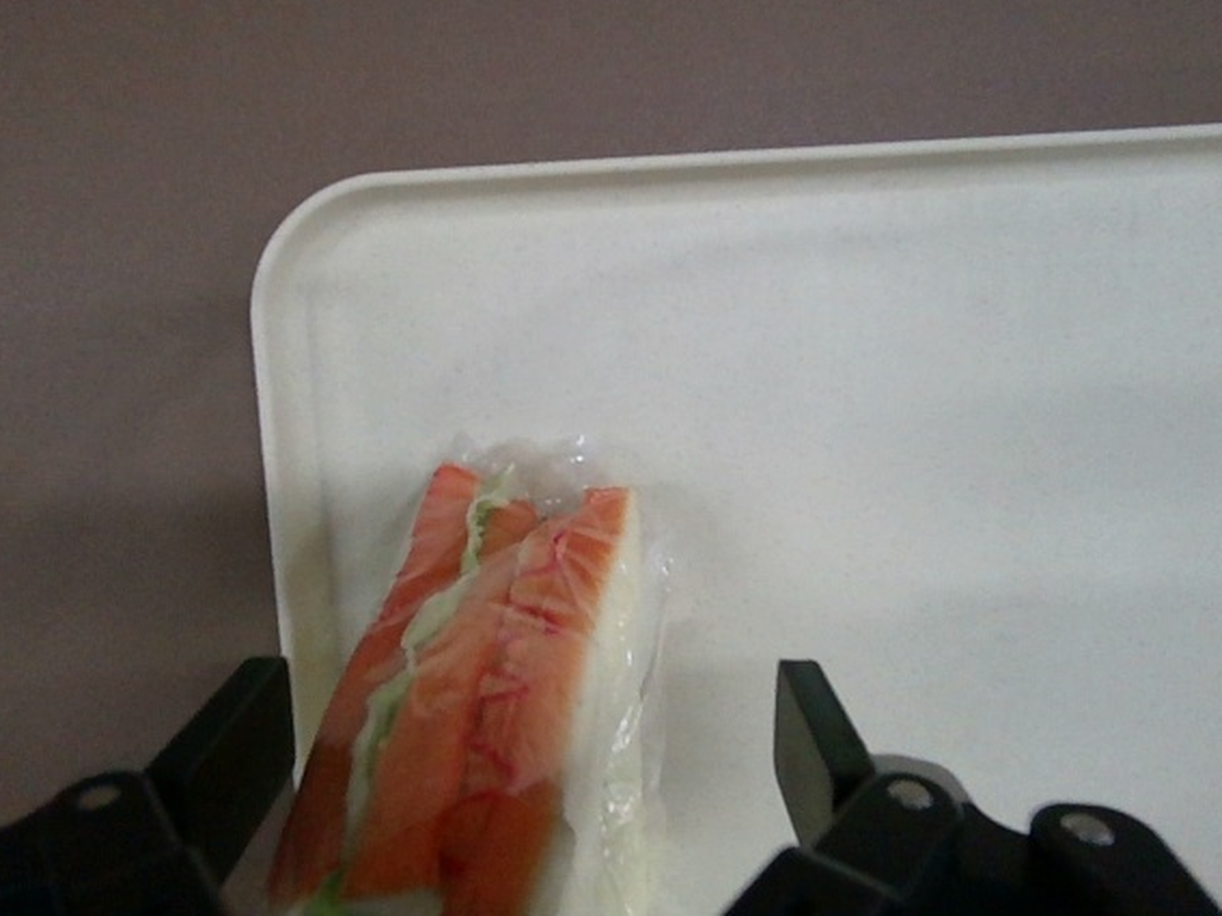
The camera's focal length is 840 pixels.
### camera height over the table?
22.0 cm

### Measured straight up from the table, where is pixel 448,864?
10.2 cm

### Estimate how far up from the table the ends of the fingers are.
5.8 cm

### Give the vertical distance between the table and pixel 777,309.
0.0 cm

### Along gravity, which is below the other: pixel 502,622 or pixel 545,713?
pixel 502,622

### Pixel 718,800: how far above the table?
0.0 cm

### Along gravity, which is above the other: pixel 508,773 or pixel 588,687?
pixel 508,773

